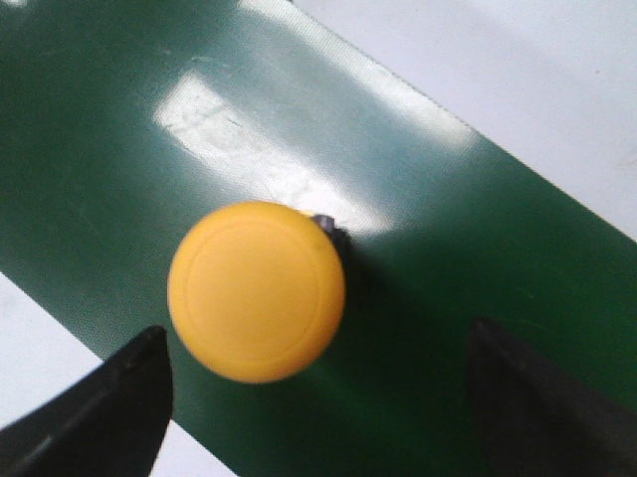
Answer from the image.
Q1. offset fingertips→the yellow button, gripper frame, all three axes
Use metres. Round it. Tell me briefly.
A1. It needs 0.02 metres to the left, 0.02 metres up and 0.00 metres back.

